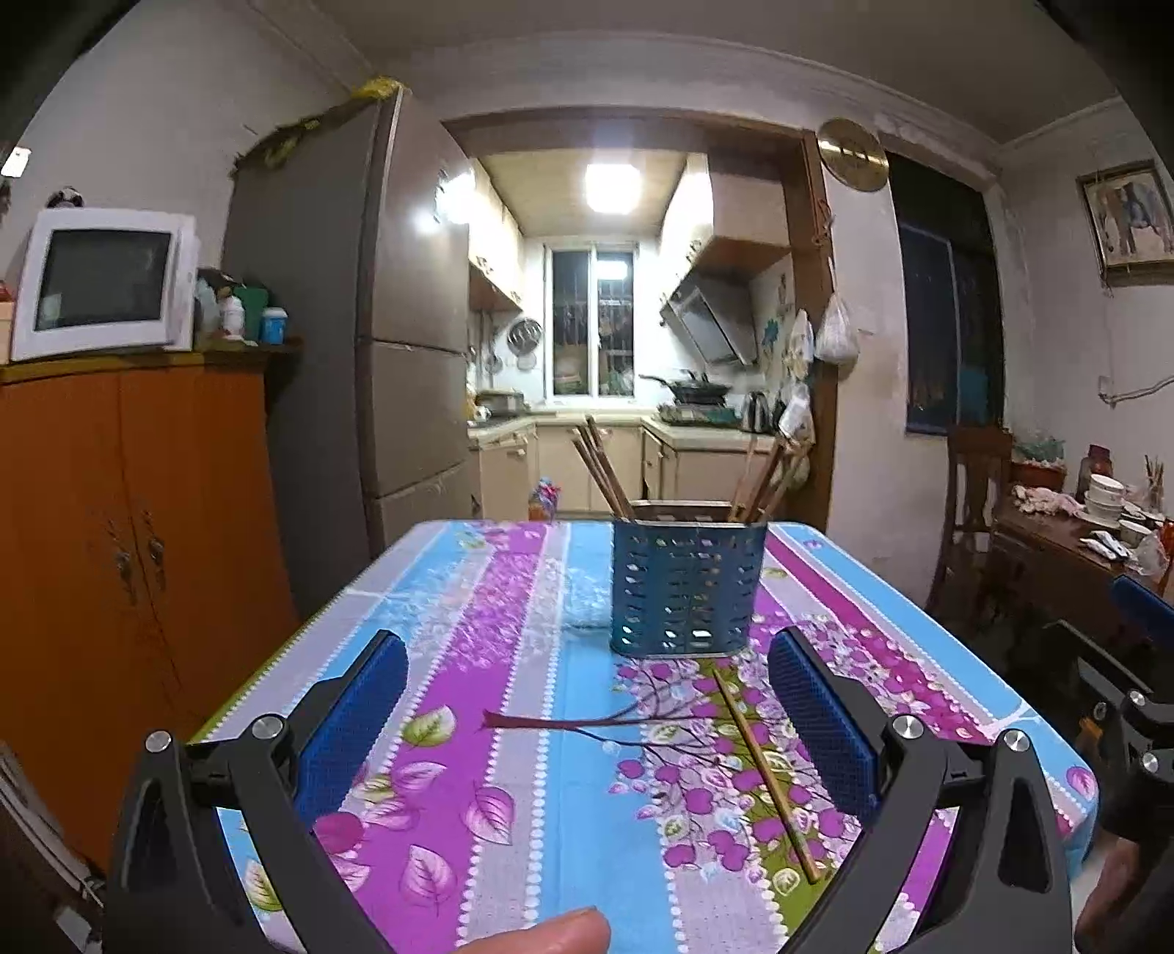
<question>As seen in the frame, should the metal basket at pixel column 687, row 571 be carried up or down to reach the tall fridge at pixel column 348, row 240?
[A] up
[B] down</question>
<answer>A</answer>
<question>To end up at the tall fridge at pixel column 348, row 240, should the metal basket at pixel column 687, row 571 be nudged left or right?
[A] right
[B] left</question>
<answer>B</answer>
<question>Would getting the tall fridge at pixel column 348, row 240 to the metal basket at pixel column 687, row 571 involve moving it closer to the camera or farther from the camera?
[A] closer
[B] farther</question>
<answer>A</answer>
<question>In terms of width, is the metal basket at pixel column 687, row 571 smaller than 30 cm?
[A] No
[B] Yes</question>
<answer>B</answer>
